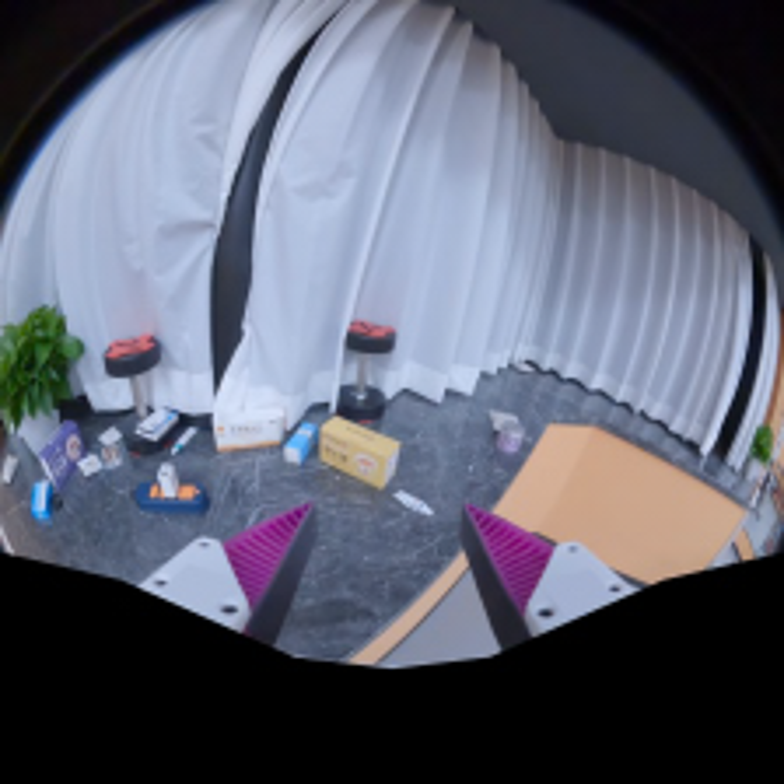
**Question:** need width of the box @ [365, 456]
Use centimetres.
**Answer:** 10.5 centimetres

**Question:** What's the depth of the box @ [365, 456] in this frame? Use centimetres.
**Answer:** 64.5 centimetres

